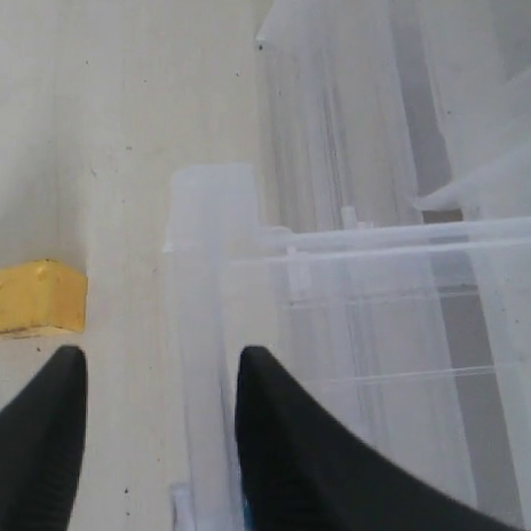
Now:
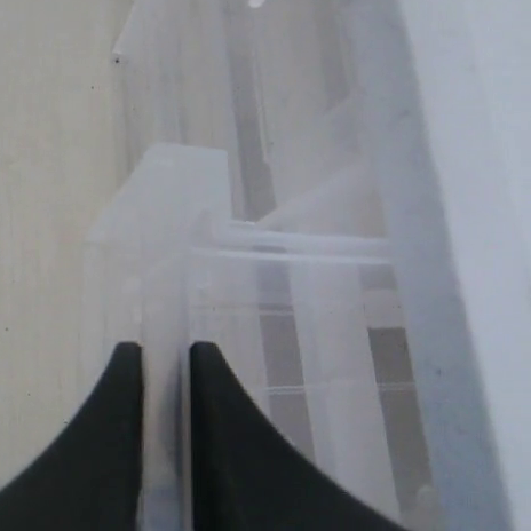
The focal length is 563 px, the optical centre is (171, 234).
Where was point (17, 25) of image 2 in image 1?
[166, 21]
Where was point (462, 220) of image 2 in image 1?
out of view
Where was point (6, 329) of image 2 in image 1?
[166, 303]
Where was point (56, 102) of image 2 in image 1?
[204, 91]
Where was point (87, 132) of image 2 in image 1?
[233, 117]
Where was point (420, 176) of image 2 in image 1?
out of view
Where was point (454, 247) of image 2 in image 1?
out of view
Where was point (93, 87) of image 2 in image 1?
[238, 74]
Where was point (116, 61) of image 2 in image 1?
[259, 47]
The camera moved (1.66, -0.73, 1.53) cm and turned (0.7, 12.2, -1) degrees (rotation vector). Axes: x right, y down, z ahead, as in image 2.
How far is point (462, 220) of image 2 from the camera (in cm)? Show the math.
In image 1: out of view, so can't triangulate
Depth ≈ 12.2 cm
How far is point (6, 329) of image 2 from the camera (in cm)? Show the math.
In image 1: (166, 303)
Lens distortion: small
With the camera's turn undone = (166, 303) rotated by (-0.7, -12.2, 1) degrees = (43, 311)
Shift in x = 43 − 6 = 37 px
Pixels from centre = 43 − 171 = -128 px
Depth = (focal length × move right − pixels from centre × move ahead) ÷ shift = (563 × 1.66 − (-128) × 1.53) ÷ 37 = (934.58 − (-195.84)) ÷ 37 = 1130.42 ÷ 37 = 30.6 cm
